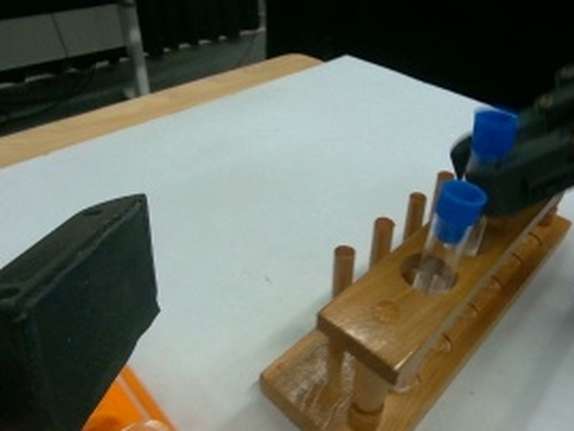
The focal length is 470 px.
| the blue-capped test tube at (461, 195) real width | 1.3 centimetres. |
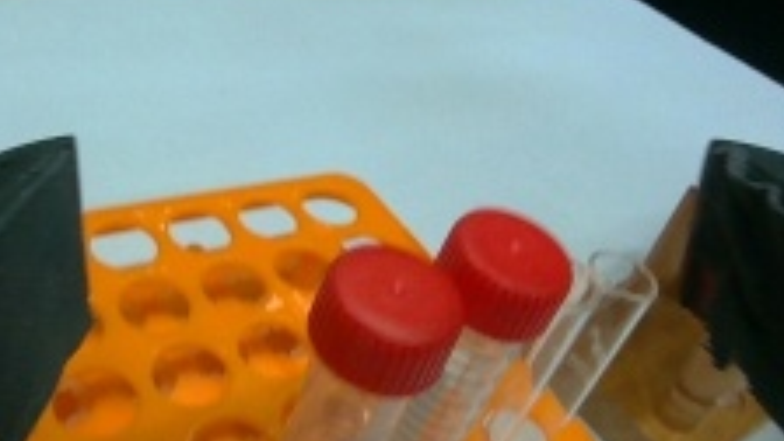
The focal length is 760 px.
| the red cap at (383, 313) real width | 2.0 centimetres. |
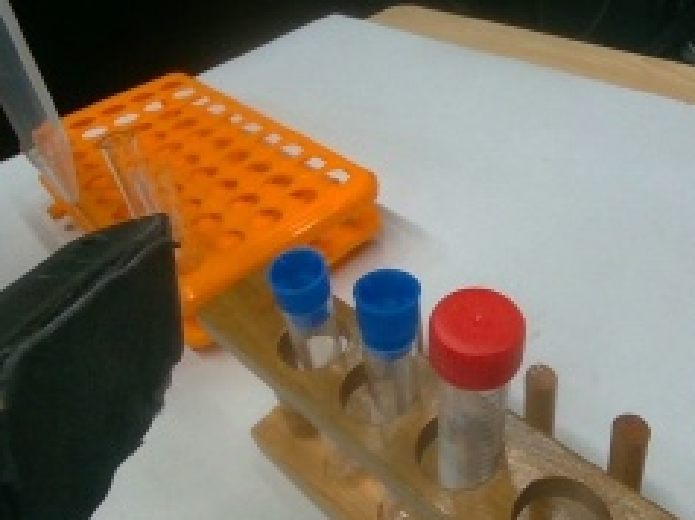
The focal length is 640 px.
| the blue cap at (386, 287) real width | 1.5 centimetres. |
